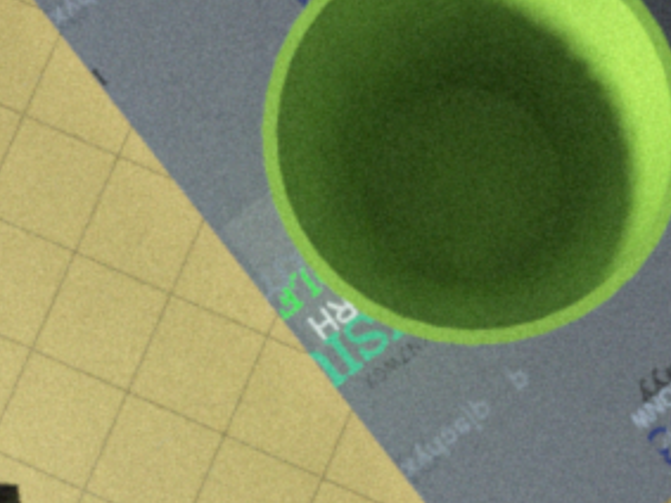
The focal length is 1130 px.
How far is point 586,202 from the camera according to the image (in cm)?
28.9

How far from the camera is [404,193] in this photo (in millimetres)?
321

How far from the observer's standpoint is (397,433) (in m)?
0.320

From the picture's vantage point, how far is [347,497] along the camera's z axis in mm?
332

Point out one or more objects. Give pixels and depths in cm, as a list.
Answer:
- cup (475, 134): 32.1 cm
